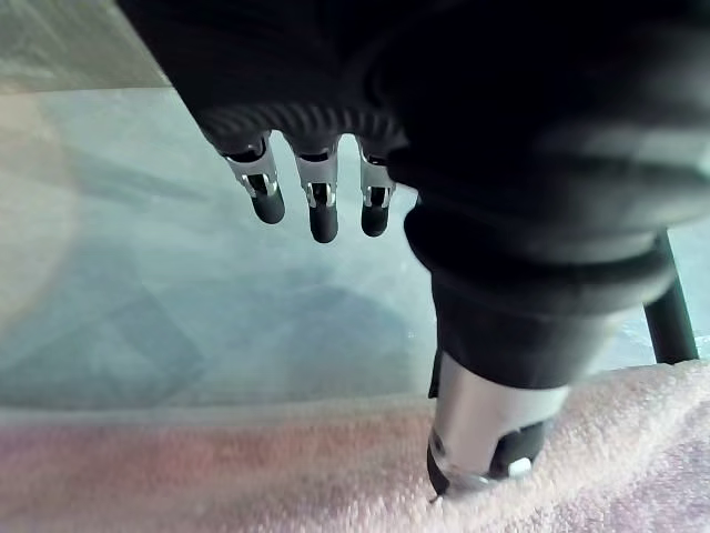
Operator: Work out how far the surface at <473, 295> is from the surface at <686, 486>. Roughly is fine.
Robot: 6 inches
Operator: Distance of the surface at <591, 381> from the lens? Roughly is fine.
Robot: 6 inches
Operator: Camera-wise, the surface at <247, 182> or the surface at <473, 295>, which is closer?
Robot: the surface at <473, 295>
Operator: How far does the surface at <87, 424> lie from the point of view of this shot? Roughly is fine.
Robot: 5 inches
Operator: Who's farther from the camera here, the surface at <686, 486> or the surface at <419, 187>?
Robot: the surface at <686, 486>
